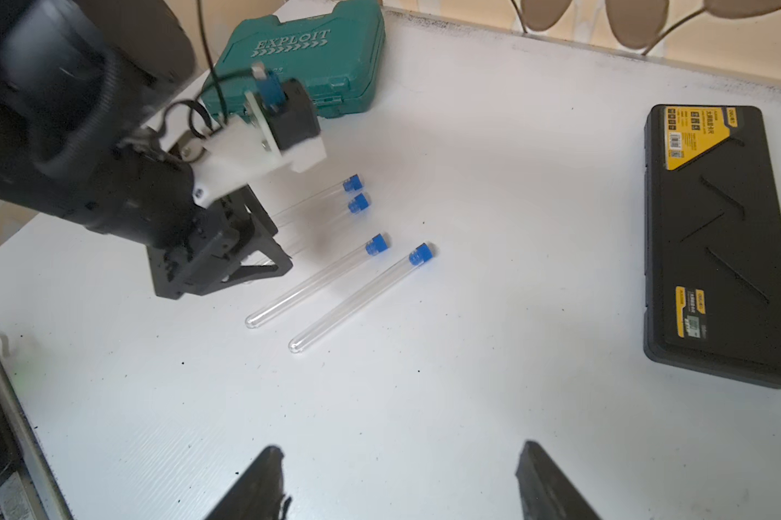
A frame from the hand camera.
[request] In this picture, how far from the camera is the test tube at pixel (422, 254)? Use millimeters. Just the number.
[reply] 367
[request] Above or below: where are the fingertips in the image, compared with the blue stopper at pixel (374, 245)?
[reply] below
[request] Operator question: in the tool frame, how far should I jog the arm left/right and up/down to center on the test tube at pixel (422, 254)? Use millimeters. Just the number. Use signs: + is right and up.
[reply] +27, -73
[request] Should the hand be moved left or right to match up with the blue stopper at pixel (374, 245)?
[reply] left
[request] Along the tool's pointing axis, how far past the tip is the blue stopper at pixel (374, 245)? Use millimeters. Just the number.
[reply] 291
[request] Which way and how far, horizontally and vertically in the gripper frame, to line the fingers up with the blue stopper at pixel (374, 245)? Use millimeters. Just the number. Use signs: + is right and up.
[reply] -21, -75
